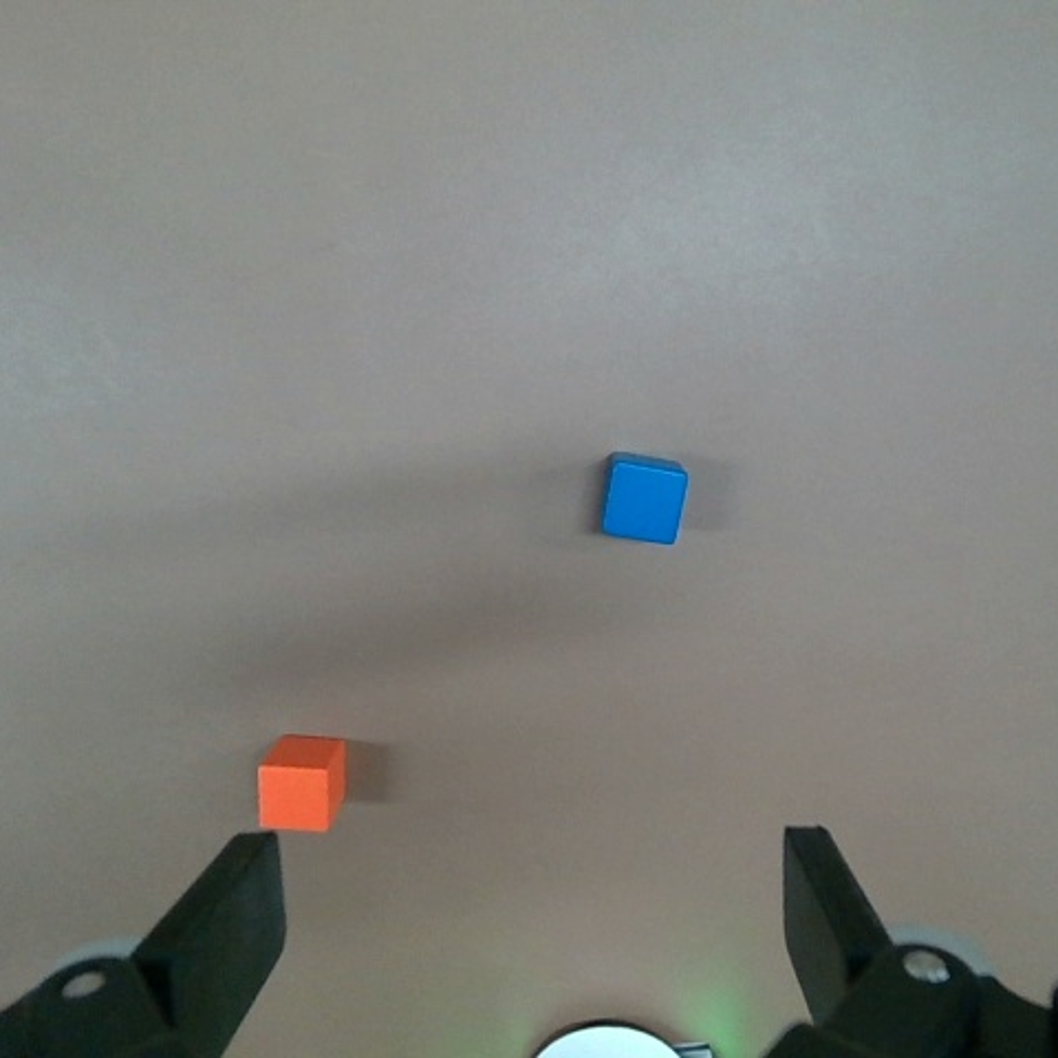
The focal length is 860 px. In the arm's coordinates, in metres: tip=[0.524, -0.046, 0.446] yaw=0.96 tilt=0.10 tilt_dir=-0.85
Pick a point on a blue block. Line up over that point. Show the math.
Blue block: pixel (644, 497)
Going straight down, the gripper lands at: (583, 478)
Gap right in the image ~ 0.041 m
Gap up in the image ~ -0.005 m
Image right, in the arm's axes = (cos(yaw), sin(yaw)) = (cos(0.96), sin(0.96)) = (0.574, 0.819)
Image up, in the arm's axes = (-sin(yaw), cos(yaw)) = (-0.819, 0.574)
Move = gap right * image right + gap up * image up = 0.041 * (0.574, 0.819) + (-0.005) * (-0.819, 0.574) = (0.028, 0.031) m
New position = tip + move = (0.524, -0.046) + (0.028, 0.031) = (0.552, -0.015) m
Distance to move = sqrt(0.028**2 + 0.031**2) = 0.042 m
Lined up to begin with (within 0.02 m)? 0.042 >= 0.02, so no
